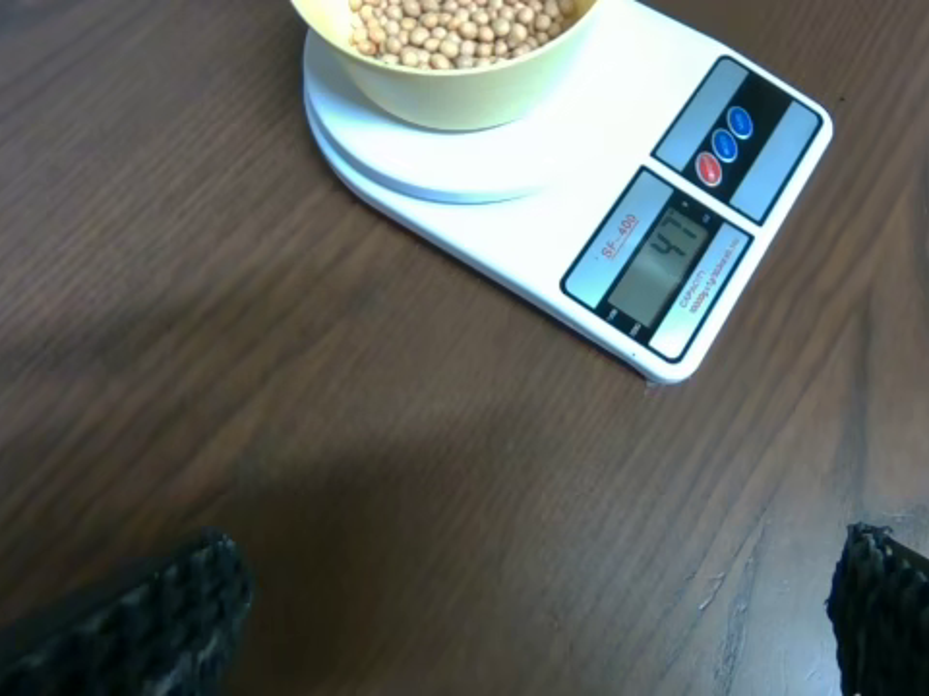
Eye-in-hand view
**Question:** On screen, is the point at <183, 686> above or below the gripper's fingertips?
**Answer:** below

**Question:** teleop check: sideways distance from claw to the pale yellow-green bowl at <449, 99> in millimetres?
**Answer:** 32 mm left

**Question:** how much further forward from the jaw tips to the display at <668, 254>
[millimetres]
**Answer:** 172 mm

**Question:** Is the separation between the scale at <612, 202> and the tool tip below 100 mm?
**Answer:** nope

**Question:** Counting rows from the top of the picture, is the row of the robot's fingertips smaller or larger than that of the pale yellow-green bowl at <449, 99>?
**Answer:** larger

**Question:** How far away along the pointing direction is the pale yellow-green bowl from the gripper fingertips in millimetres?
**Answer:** 161 mm

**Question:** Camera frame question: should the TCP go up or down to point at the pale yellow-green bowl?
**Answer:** up

